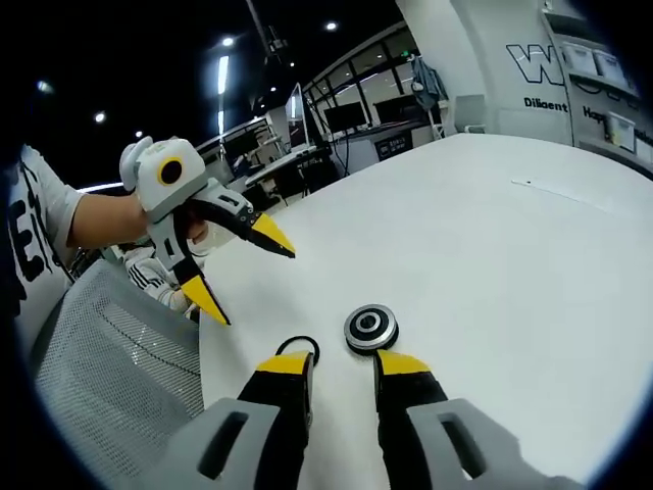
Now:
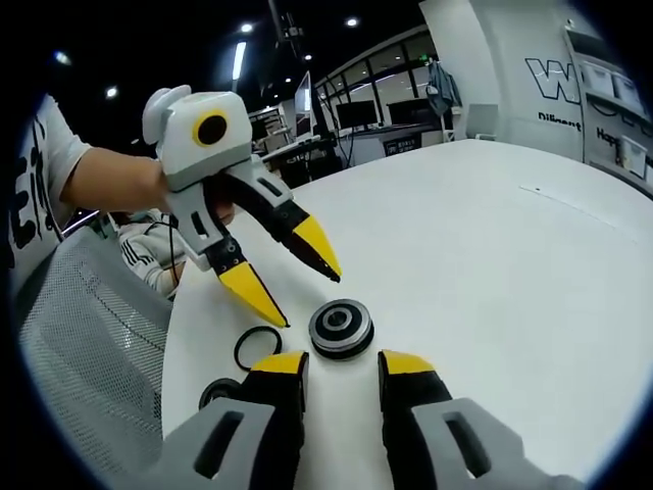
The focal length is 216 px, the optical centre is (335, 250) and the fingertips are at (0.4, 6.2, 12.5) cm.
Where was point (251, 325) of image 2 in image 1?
[287, 336]
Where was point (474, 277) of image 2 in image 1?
[476, 274]
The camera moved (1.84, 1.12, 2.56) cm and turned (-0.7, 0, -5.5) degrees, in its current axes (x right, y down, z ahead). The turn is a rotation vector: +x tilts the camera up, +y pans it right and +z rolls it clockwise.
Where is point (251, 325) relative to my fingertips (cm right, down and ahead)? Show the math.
Match in image 1: (287, 336)
Lens distortion: too large to triangulate
Depth by eye ~ 17.5 cm
Right of the camera ~ -7.6 cm
Down from the camera ~ 6.7 cm
From the fingertips = (right, down, depth) - fingertips = (-7.6, 6.7, 17.5) - (0.4, 6.2, 12.5) = (-8.0, 0.5, 5.0) cm
If I closed now, would that point be between the fingertips? no
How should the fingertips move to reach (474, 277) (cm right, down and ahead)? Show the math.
Match in image 1: (476, 274)
Lens distortion: too large to triangulate
Depth by eye ~ 15.3 cm
Right of the camera ~ 11.6 cm
Down from the camera ~ 2.2 cm
From the fingertips = (right, down, depth) - fingertips = (11.6, 2.2, 15.3) - (0.4, 6.2, 12.5) = (11.2, -4.0, 2.8) cm
If I closed now, would that point be between the fingertips? no
